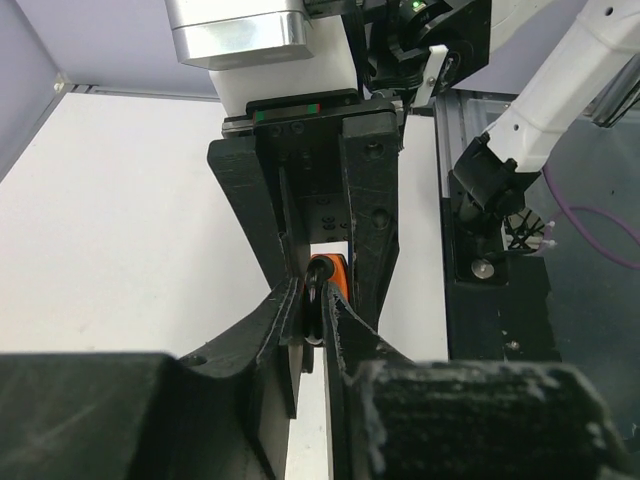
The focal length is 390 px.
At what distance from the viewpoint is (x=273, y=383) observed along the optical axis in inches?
3.36

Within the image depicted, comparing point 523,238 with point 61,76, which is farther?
point 61,76

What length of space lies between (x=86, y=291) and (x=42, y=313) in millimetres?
57

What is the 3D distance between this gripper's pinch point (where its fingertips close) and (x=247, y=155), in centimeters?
5.9

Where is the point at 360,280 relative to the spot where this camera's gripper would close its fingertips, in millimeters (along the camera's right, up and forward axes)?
(21, -1, 34)

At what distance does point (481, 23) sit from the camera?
0.230 meters

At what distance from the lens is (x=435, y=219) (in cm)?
58.3

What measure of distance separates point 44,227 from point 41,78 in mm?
356

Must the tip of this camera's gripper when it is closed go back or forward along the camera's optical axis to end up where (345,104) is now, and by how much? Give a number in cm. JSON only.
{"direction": "forward", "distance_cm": 1.9}

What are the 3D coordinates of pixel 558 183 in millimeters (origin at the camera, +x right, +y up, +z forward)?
(373, 96, 618)

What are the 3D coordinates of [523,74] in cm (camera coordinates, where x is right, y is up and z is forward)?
(35.0, 29.8, 68.0)

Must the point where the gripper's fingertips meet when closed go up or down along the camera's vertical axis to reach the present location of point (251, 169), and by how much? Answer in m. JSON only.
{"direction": "up", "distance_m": 0.047}

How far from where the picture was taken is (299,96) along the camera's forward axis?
16.6 centimetres

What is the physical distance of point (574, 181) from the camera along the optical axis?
2.033ft

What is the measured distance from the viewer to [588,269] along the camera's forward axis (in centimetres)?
53.5

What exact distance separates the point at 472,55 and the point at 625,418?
1.448 feet

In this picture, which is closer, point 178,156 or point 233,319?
point 233,319

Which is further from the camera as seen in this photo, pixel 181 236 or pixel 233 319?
pixel 181 236

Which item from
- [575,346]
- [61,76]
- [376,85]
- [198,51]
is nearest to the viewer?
[198,51]

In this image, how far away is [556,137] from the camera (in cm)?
41.4

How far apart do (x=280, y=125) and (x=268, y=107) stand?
1.2 cm

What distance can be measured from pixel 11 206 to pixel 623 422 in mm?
872

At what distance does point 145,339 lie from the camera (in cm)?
48.5

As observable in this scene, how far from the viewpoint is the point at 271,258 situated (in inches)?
7.36

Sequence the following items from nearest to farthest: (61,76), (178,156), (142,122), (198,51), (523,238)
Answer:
(198,51)
(523,238)
(178,156)
(142,122)
(61,76)

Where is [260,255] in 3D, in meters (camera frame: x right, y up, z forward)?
(-0.030, -0.006, 0.187)

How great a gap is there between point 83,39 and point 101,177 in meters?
0.298
